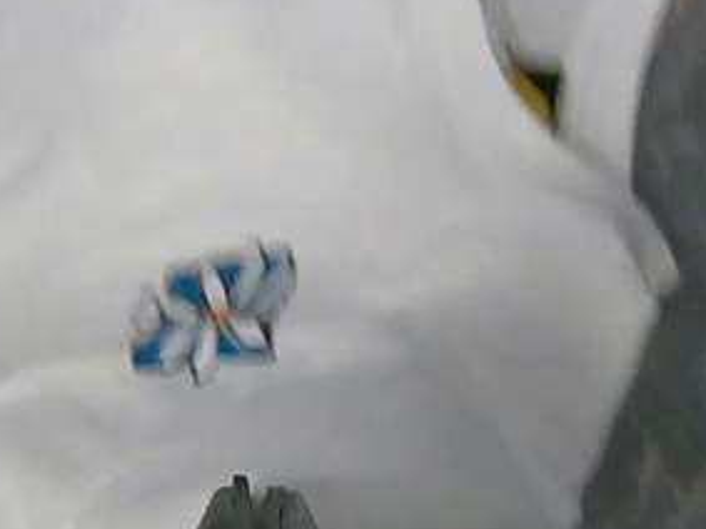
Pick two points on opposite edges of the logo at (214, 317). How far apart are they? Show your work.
Real size ≈ 5.2 cm
Edge pixels: (199, 261), (226, 360)
Size in the image = √((226 - 199)² + (360 - 261)²) = 103 px
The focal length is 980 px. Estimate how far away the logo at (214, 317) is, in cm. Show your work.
Depth = focal length · real size / size in the image = 980 · 5.2 / 103 = 49.5 cm
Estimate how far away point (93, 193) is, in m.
0.51
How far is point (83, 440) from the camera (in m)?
0.48
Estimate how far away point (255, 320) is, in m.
0.46
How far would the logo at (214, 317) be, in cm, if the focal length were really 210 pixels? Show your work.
Depth = focal length · real size / size in the image = 210 · 5.2 / 103 = 10.6 cm
